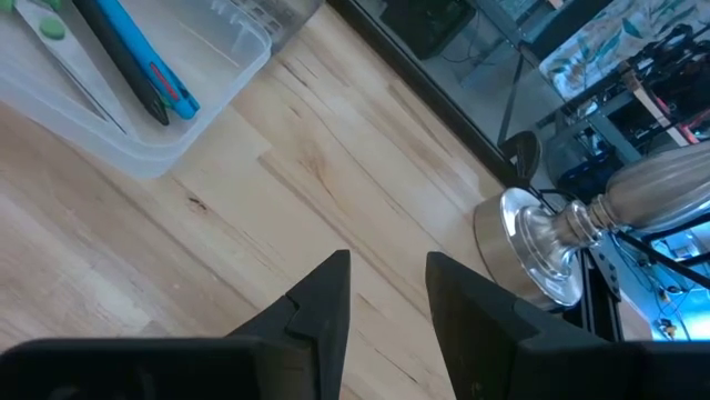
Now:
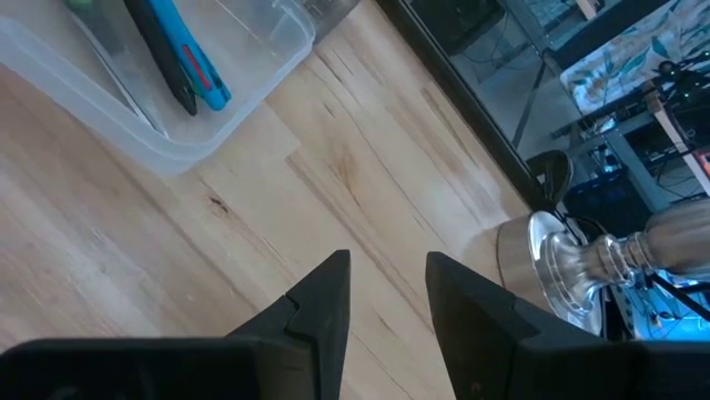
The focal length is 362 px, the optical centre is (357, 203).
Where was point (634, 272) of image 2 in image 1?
[601, 233]
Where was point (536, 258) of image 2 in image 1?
[511, 233]
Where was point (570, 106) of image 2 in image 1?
[552, 94]
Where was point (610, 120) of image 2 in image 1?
[593, 103]
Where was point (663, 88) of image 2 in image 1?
[639, 67]
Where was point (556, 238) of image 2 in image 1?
[528, 211]
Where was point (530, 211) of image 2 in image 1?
[503, 189]
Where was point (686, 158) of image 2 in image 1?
[669, 131]
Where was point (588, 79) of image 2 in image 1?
[566, 66]
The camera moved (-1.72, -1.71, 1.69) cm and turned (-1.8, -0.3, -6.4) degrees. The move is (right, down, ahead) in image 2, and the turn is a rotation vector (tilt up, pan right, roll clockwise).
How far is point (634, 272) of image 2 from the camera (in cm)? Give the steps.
Match in image 1: (601, 233)
Lens distortion: small
With the camera's turn undone = (601, 233) rotated by (1.8, 0.3, 6.4) degrees = (599, 249)
Shift in x = 599 - 634 = -35 px
Pixels from centre = 599 - 357 = 242 px
Depth = (focal length * move right - pixels from centre * move ahead) / shift = (362 * (-1.72) - 242 * 1.69) / (-35) = (-622.64 - 408.98) / (-35) = -1031.62 / (-35) = 29.5 cm
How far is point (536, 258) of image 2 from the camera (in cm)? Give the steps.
Match in image 1: (511, 233)
Lens distortion: small
With the camera's turn undone = (511, 233) rotated by (1.8, 0.3, 6.4) degrees = (509, 239)
Shift in x = 509 - 536 = -27 px
Pixels from centre = 509 - 357 = 152 px
Depth = (focal length * move right - pixels from centre * move ahead) / shift = (362 * (-1.72) - 152 * 1.69) / (-27) = (-622.64 - 256.88) / (-27) = -879.52 / (-27) = 32.6 cm
